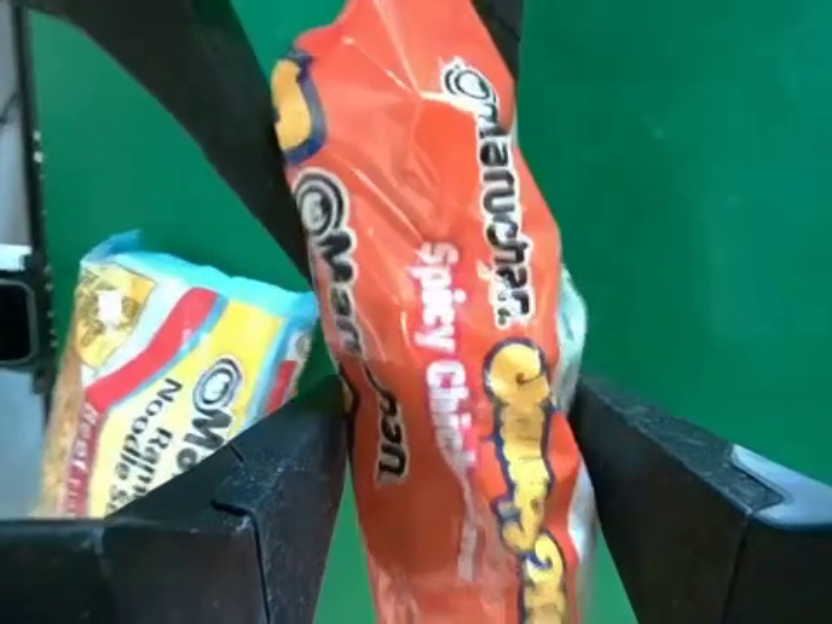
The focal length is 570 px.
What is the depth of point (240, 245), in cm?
22.6
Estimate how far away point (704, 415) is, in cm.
14.4
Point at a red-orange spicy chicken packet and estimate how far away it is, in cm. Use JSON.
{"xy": [444, 288], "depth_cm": 7.8}
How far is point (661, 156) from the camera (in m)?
0.148
